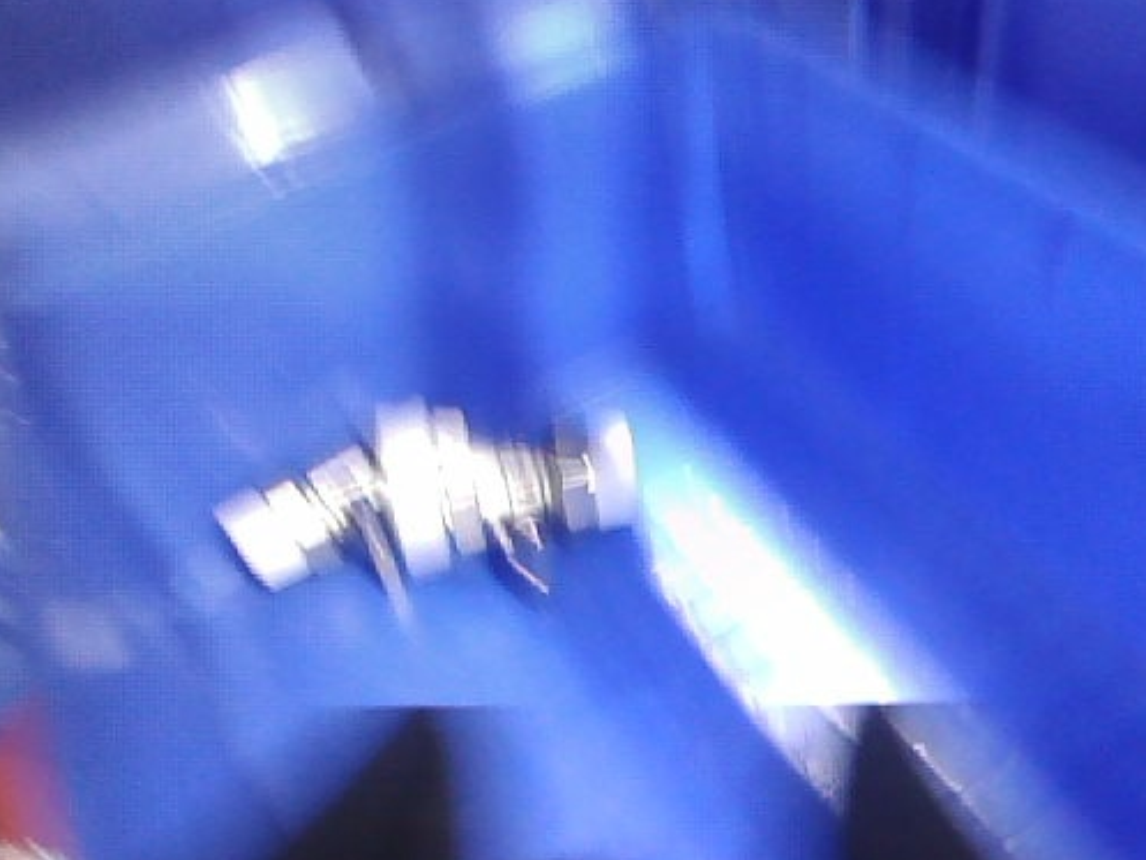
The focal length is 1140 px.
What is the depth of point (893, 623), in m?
0.421
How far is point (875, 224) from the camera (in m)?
0.417
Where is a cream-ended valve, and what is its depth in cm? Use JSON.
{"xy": [423, 496], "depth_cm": 46.7}
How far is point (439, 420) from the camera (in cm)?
49.5
